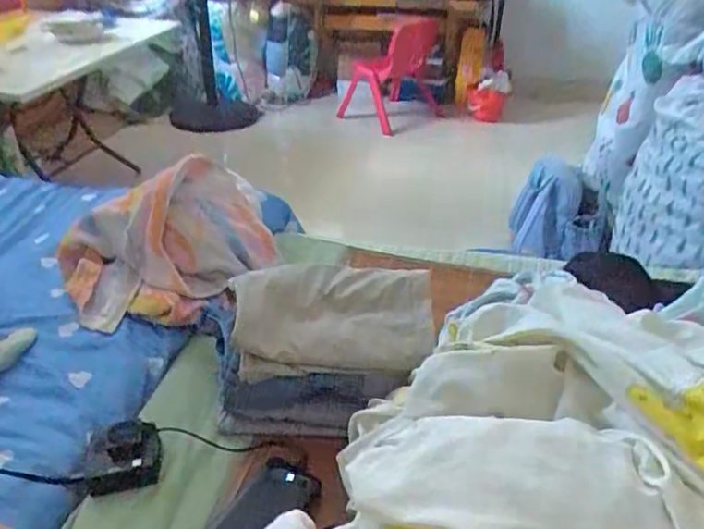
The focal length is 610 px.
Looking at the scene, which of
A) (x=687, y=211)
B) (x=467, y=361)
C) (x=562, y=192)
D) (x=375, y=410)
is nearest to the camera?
(x=467, y=361)

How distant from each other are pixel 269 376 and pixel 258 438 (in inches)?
3.89

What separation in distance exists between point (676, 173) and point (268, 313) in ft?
4.084

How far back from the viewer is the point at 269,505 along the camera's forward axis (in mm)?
690

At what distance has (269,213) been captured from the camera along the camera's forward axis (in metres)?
1.185

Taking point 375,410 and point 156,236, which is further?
point 156,236

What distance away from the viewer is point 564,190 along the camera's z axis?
1927mm

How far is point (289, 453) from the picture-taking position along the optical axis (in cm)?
74.8

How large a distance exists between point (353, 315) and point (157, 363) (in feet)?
1.014

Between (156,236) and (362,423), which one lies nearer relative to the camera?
(362,423)

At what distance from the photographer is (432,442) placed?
446 millimetres

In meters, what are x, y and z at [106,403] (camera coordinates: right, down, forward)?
(-0.330, 0.187, 0.819)

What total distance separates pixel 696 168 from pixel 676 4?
0.702 m

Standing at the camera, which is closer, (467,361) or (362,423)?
(467,361)

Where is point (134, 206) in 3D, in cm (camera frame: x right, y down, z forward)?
(-34.8, -9.2, 97.4)

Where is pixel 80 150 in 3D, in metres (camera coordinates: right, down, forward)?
(-1.046, -0.440, 2.346)

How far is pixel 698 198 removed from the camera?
4.916 ft

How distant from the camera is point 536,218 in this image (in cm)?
195.0

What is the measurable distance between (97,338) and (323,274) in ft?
1.178

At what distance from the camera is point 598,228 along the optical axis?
1.944m

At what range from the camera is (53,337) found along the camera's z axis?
2.987 ft

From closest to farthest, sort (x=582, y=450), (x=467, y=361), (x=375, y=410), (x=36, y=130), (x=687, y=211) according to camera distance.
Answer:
(x=582, y=450) < (x=467, y=361) < (x=375, y=410) < (x=687, y=211) < (x=36, y=130)

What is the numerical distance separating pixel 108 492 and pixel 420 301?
435 mm
